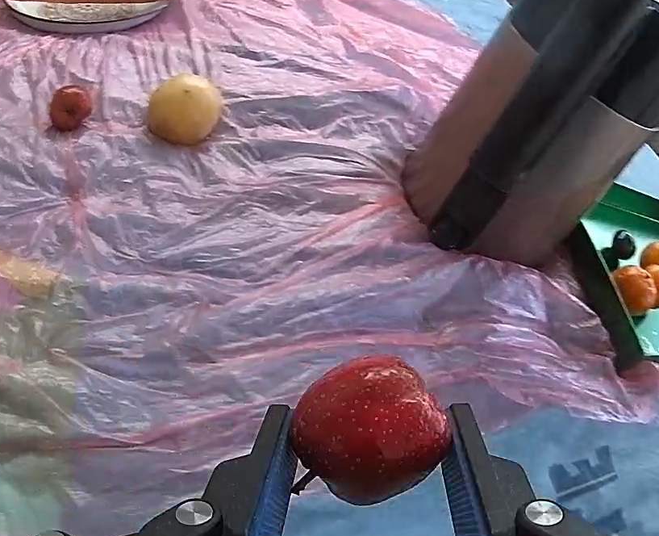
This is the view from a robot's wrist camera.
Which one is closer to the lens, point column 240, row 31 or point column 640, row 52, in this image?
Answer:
I'd say point column 640, row 52.
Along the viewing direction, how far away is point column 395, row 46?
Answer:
Looks like 20.1 in.
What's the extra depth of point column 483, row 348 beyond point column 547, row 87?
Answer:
About 3.1 in.
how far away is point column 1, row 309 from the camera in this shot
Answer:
Maybe 8.4 in.
